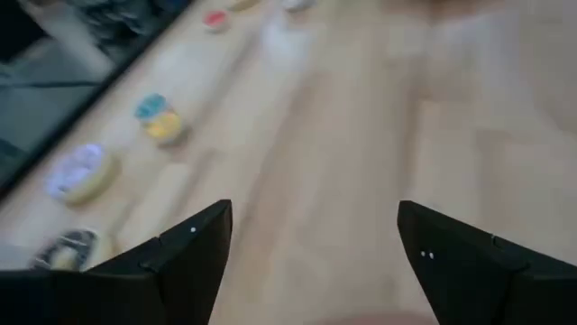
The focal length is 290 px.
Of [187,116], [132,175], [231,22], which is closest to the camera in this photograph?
[132,175]

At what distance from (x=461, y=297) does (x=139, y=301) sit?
7.4 centimetres

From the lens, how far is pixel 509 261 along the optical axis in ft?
0.203

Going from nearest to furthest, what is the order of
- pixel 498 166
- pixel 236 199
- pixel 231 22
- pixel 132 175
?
pixel 498 166 → pixel 236 199 → pixel 132 175 → pixel 231 22

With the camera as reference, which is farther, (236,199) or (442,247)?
(236,199)

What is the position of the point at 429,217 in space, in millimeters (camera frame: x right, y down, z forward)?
(42, 16, 88)

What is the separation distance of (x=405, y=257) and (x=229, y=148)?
8.18 inches

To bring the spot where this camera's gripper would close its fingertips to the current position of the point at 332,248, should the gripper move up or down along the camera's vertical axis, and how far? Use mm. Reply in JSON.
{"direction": "down", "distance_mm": 43}

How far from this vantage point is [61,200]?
13.48 inches

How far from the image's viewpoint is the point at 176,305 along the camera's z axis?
6.5 centimetres

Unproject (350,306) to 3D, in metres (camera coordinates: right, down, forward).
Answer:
(0.039, 0.092, 0.191)

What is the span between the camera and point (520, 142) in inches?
8.79

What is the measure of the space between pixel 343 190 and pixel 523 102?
6.63 inches

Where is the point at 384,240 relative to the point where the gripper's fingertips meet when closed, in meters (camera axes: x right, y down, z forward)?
(0.057, 0.035, 0.100)

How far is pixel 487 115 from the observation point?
24.7 centimetres

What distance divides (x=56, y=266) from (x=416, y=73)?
0.390 m

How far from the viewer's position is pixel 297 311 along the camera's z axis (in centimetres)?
19.9

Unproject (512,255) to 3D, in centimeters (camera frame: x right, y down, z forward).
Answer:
(5.0, 2.0, 6.5)

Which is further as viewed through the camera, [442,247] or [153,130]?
[153,130]

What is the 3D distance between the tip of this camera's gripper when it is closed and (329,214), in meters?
0.130

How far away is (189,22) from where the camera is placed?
603 mm

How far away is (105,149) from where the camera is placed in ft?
1.311

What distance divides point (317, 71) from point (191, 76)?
21.3cm

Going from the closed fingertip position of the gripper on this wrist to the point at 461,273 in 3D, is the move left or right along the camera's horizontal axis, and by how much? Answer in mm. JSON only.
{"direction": "right", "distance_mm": 33}

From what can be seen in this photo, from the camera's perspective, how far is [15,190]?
1.338ft

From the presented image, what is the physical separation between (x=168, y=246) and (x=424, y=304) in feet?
0.556
